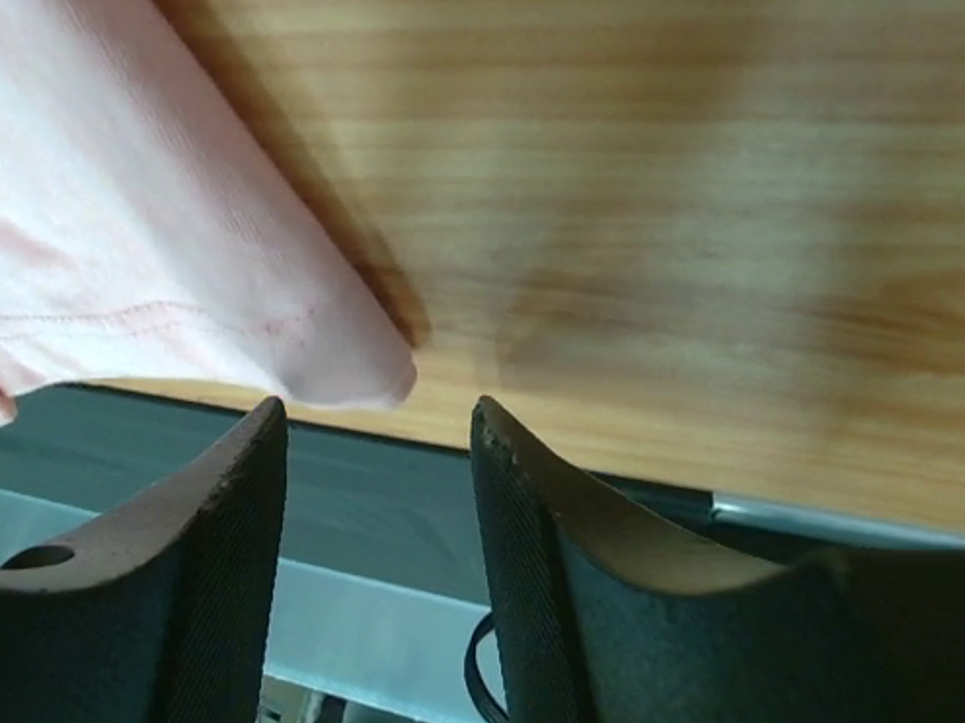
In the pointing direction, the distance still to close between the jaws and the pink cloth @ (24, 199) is 25 mm.
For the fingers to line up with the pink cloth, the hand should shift 66 mm to the left.
